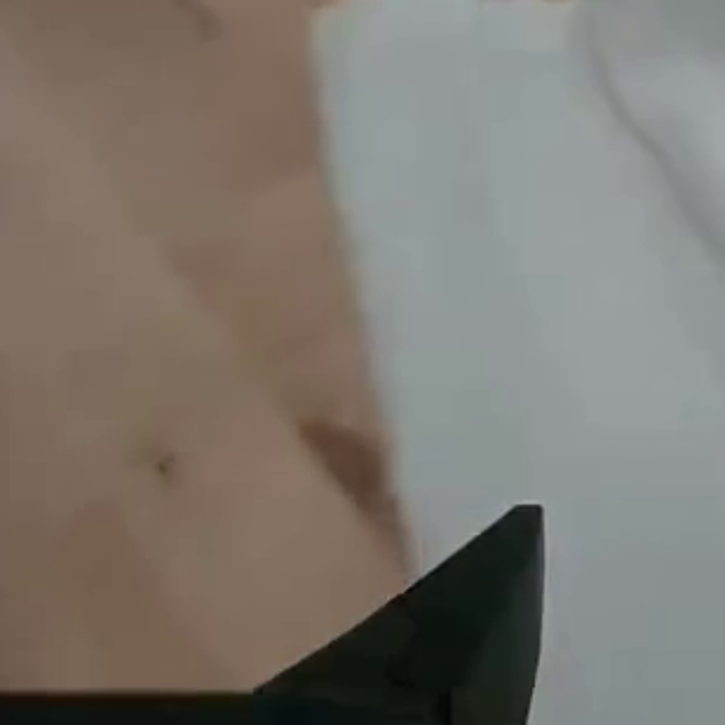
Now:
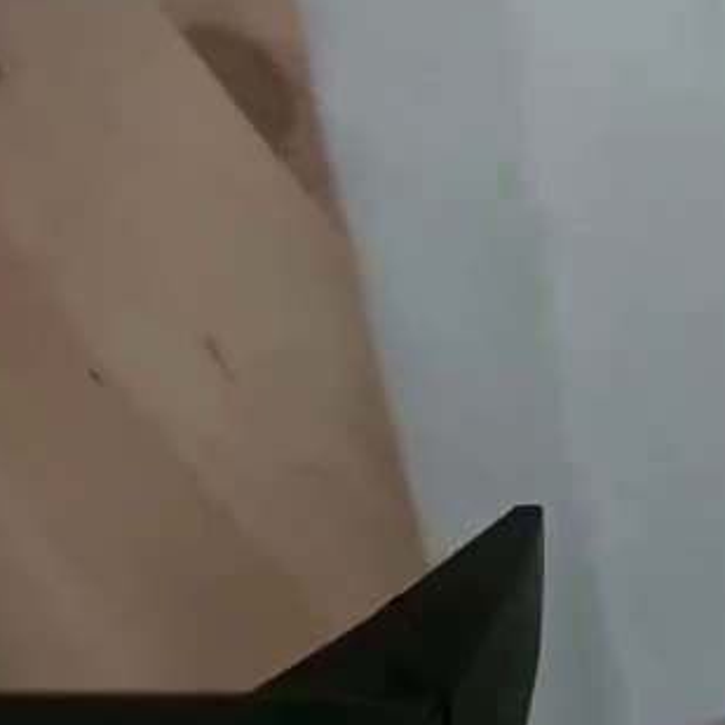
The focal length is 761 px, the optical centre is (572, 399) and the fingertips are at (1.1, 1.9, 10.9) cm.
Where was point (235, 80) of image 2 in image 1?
[332, 454]
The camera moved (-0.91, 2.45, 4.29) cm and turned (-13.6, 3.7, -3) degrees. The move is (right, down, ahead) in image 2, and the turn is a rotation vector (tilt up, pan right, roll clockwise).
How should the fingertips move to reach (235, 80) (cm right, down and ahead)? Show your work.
Same point in image 1: (332, 454)
Lens distortion: small
Without the rotation = (332, 454) rotated by (13.6, -3.7, 3) degrees = (275, 257)
Parallax in y = 257 - 80 = 177 px
Pixels from centre = 257 - 399 = -142 px
Depth = (focal length × move down - pixels from centre × move ahead) / parallax = (761 × 2.45 - (-142) × 4.29) / 177 = (1864.45 - (-609.18)) / 177 = 2473.63 / 177 = 14.0 cm
Right of the camera = (x - centre x) × depth / focal length = (235 - 572) × 14.0 / 761 = -6.2 cm
Down from the camera = (y - centre y) × depth / focal length = (80 - 399) × 14.0 / 761 = -5.9 cm
From the fingertips = (right, down, depth) - fingertips = (-6.2, -5.9, 14.0) - (1.1, 1.9, 10.9) = (-7.3, -7.8, 3.1) cm
Would the fingertips close on that exact spot? no
